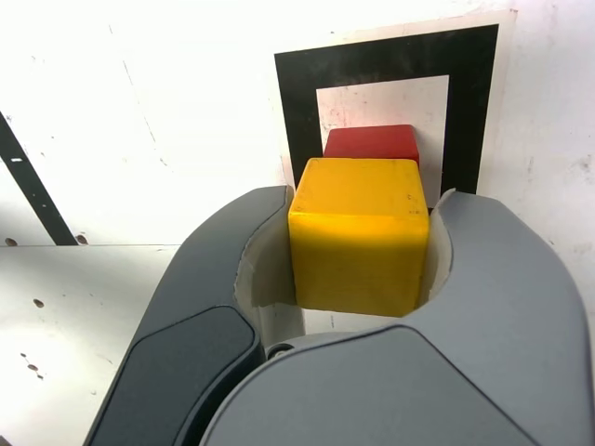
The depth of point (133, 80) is 0.19 m.
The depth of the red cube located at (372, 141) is 0.16 m.
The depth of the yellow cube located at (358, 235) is 0.10 m.
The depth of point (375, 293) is 0.11 m.
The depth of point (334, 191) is 0.11 m.
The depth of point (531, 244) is 0.08 m.
